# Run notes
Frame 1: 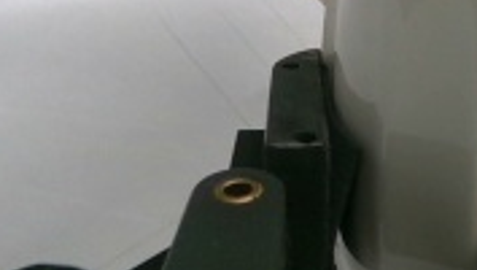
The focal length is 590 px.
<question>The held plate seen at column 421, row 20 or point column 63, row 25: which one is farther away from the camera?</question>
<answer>point column 63, row 25</answer>
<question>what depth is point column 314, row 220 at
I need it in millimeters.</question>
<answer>82</answer>
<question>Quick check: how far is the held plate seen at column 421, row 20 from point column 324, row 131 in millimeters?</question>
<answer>24</answer>
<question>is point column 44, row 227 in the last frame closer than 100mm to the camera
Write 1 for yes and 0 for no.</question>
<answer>0</answer>
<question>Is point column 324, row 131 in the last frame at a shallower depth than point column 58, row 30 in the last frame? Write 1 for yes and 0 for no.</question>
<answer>1</answer>
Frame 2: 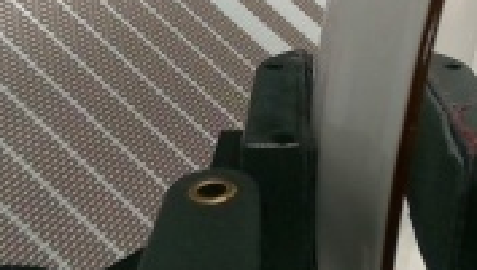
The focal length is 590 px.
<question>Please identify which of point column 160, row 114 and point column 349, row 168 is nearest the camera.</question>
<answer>point column 349, row 168</answer>
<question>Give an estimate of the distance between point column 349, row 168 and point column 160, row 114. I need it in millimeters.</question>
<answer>139</answer>
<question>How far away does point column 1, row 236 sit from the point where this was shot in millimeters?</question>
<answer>170</answer>
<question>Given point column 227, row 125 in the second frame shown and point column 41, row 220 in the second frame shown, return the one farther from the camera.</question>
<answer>point column 227, row 125 in the second frame shown</answer>
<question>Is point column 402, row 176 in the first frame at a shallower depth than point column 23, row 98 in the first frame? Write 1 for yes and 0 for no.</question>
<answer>1</answer>
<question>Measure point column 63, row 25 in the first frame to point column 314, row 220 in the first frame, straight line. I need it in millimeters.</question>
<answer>165</answer>
